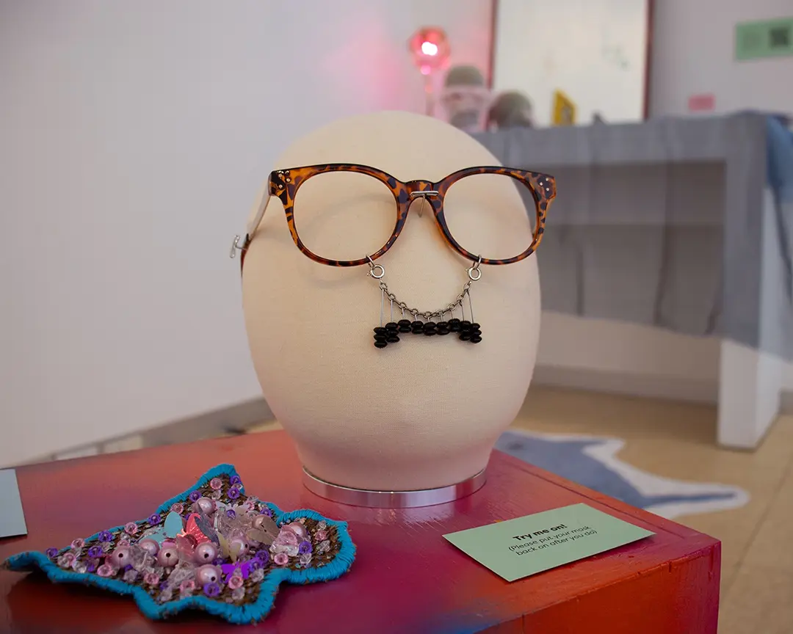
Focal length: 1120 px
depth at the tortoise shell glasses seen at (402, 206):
21.2 in
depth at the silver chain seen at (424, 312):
21.4 in
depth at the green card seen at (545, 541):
21.3 in
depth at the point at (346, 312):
21.5 in
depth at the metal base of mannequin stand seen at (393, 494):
23.2 in
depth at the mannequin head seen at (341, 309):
21.5 in
